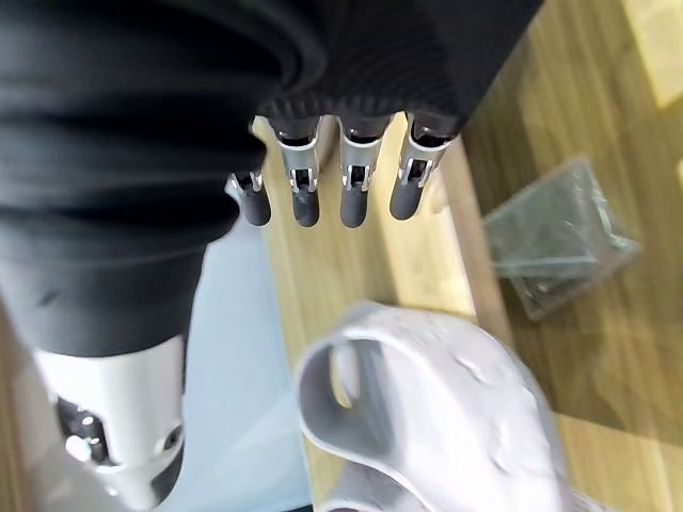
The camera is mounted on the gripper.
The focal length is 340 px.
**From this vantage point, how far off is pixel [661, 365] (m)?**
0.22

**farther from camera: pixel [463, 366] than pixel [59, 29]? Yes or no?**
yes

**Give me the depth of pixel [628, 426]. [m]**
0.25

**Which one is closer up, pixel [172, 377] or pixel [655, 242]?**
pixel [172, 377]

**Distance of pixel [671, 53] from the lens (m)?**
0.20

**How much is the distance from pixel [628, 426] to pixel [661, 365] (m)?**
0.06

**How distant is pixel [655, 242] from pixel [59, 29] (m)?**
0.30

